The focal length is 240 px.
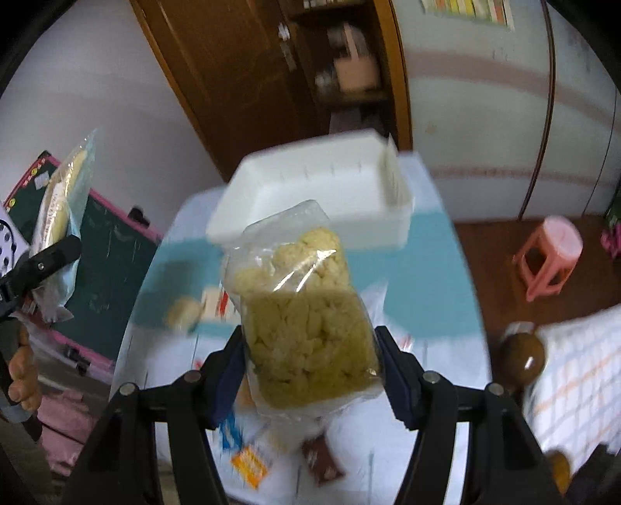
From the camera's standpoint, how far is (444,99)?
62.0 cm

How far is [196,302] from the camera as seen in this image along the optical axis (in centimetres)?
34.8

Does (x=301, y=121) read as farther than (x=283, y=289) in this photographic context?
Yes

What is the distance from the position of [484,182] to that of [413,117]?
520 mm

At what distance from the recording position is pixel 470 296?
0.269 meters

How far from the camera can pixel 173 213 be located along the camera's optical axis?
1226 mm

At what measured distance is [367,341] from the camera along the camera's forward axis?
9.6 centimetres

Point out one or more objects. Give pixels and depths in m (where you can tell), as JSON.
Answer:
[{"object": "pink stool", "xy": [551, 253]}, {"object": "white plastic bin", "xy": [311, 194]}, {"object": "bread package", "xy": [62, 202]}, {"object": "green chalkboard", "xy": [109, 264], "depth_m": 0.591}]

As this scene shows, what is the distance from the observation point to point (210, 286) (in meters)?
0.384

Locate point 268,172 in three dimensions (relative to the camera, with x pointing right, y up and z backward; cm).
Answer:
(-9.8, 21.8, -51.0)

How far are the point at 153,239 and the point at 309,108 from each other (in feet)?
3.896

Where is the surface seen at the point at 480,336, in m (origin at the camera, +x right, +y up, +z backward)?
(0.214, -0.087, -0.234)

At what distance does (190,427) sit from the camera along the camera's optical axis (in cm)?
4.8

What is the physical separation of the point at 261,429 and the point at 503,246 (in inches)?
53.43

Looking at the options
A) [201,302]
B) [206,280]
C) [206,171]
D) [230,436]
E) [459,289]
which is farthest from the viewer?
[206,171]

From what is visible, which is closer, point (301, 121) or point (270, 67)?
point (270, 67)

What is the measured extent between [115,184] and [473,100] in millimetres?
1610

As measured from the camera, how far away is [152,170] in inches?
41.09
